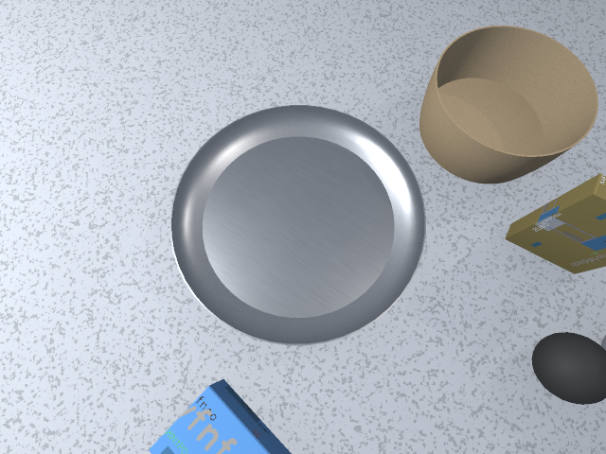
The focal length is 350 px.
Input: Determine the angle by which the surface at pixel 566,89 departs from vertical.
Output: 3°
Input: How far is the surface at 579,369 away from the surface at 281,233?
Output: 20.7 cm
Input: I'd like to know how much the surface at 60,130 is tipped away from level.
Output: 0°
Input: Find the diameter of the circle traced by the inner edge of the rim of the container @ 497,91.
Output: 11.3 cm
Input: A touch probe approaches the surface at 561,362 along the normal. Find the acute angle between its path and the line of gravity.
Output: 49°
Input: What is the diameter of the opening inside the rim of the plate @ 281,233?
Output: 18.6 cm
